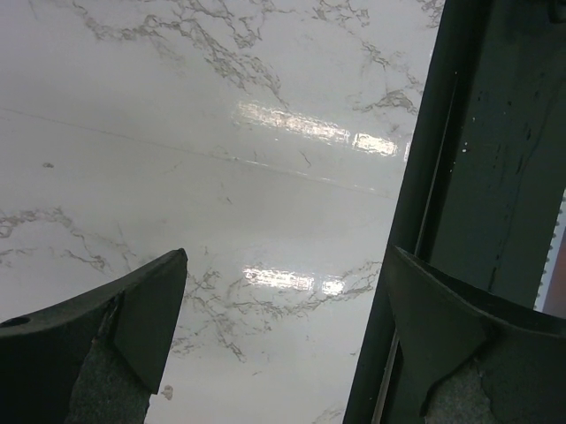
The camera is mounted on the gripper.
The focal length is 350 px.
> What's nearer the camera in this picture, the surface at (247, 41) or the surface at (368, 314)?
surface at (247, 41)
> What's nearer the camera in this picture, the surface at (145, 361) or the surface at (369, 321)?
surface at (145, 361)
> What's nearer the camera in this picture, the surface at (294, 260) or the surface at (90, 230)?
surface at (90, 230)
